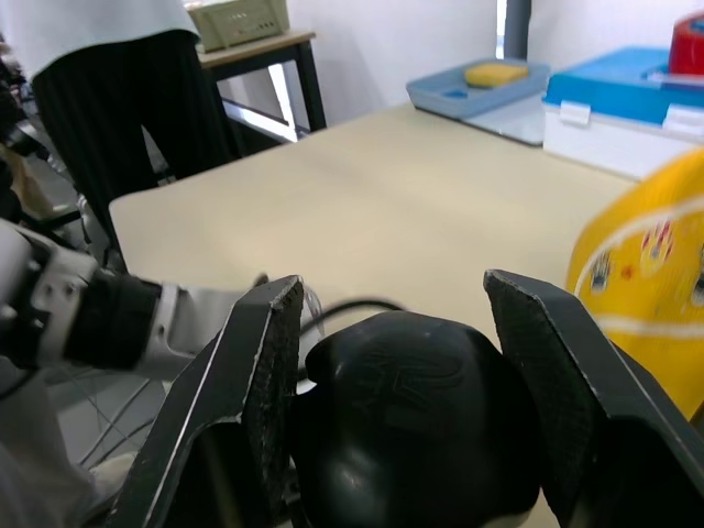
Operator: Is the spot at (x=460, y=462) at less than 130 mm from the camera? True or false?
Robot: True.
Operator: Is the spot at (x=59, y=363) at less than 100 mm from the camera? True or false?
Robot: False.
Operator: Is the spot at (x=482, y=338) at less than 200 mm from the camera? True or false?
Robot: True.
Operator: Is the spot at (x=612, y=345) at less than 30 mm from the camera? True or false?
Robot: False.
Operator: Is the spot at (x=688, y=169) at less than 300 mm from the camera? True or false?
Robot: True.
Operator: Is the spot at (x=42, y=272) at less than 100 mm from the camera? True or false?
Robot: False.
